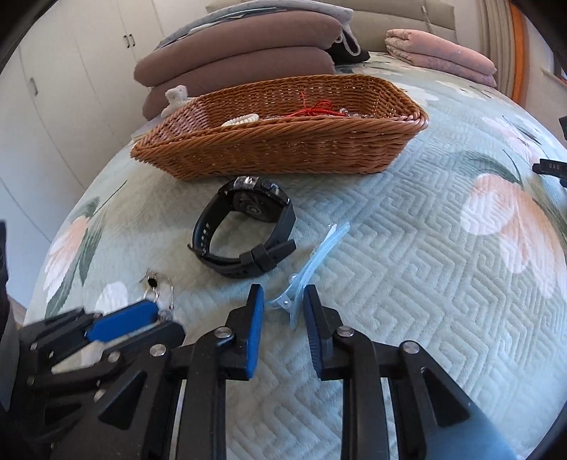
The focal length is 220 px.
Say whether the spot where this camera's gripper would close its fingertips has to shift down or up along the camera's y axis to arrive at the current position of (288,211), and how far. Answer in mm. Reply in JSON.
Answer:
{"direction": "up", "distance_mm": 51}

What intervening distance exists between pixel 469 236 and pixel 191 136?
0.789 ft

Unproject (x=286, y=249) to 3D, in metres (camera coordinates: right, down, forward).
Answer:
(0.002, 0.008, 0.132)

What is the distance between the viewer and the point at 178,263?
0.526ft

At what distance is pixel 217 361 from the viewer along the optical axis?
6.4 centimetres

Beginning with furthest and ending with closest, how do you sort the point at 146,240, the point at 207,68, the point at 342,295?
the point at 207,68
the point at 146,240
the point at 342,295

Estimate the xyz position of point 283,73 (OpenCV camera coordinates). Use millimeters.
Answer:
(1, -432, 461)

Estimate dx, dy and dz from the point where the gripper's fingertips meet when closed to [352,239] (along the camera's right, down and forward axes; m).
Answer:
(0.048, -0.034, 0.017)

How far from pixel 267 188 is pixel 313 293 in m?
0.07

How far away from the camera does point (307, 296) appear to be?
112mm

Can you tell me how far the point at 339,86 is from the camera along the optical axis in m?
0.24

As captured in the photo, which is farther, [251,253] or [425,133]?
[425,133]

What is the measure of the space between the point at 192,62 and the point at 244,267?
0.64 meters

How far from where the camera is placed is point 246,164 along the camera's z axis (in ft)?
0.63

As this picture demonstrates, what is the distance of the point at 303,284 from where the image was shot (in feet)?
0.42

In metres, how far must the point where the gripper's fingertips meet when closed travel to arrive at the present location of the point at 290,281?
0.009

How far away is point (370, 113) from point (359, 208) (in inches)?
6.33

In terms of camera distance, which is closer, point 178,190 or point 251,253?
point 251,253

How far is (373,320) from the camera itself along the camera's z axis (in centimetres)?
10.9

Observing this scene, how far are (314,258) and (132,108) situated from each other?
1649 mm

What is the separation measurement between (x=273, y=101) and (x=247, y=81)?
0.32 m

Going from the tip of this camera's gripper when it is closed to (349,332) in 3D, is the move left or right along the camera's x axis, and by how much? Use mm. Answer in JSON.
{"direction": "right", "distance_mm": 26}

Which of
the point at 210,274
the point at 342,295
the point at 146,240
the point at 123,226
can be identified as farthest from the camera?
the point at 123,226

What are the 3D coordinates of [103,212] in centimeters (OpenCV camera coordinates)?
(-27.3, -3.6, 24.8)

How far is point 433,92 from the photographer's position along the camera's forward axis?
36.2 centimetres

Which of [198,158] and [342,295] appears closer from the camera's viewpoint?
[342,295]

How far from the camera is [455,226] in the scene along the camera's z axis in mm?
133
